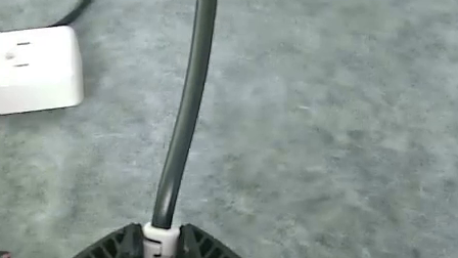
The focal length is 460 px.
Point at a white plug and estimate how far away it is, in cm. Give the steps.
Pixel: (15, 72)
Endpoints: (1, 33), (10, 112)
Span in pixels = sqrt((10 - 1)^2 + (112 - 33)^2) = 80 px
True span ≈ 3.2 cm
Depth = focal length * true span / span in pixels = 460 * 3.2 / 80 = 18.4 cm
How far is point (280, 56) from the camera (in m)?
0.209
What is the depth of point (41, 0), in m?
0.215
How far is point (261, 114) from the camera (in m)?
0.205
